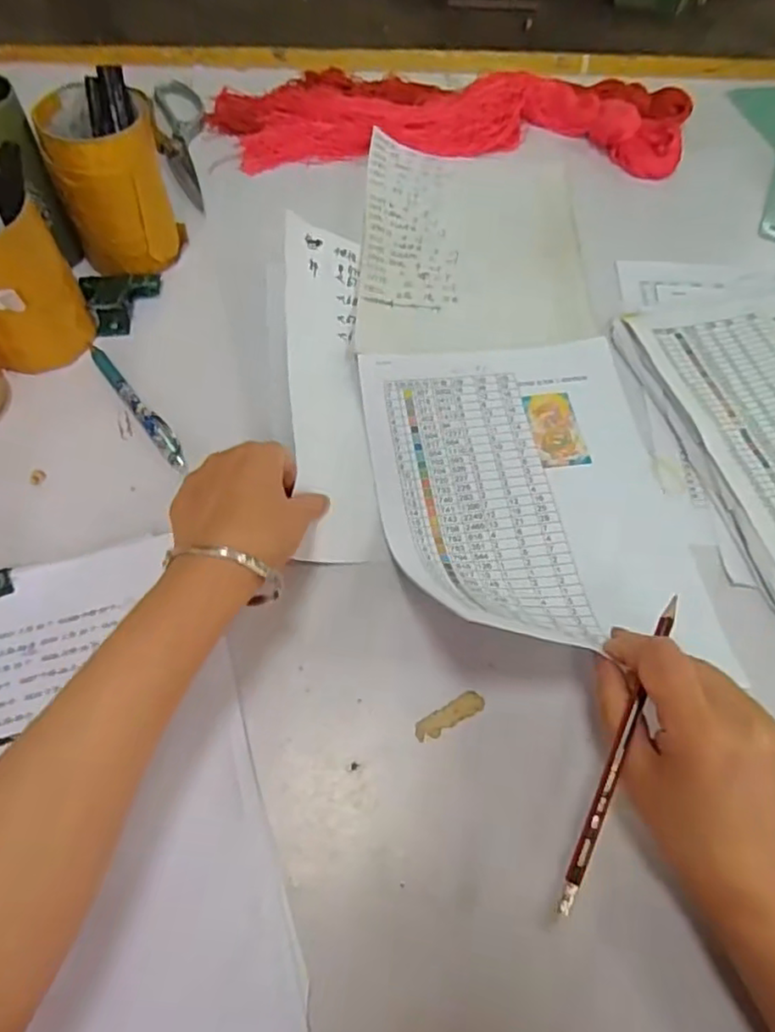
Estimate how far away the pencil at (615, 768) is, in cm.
33.7
